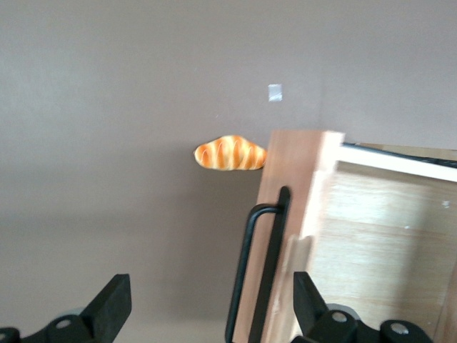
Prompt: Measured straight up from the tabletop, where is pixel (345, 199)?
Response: 8.4 inches

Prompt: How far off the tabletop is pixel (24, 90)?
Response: 0.0 inches

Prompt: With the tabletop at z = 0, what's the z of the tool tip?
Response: 14.3 inches

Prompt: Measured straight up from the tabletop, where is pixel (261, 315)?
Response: 10.9 inches

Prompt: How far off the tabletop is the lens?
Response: 20.3 inches

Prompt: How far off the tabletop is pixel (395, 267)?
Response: 8.4 inches

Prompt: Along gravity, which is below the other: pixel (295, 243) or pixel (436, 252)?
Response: pixel (436, 252)

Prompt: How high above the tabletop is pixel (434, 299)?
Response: 8.4 inches

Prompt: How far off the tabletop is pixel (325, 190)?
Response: 12.2 inches

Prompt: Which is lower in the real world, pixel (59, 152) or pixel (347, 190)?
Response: pixel (59, 152)

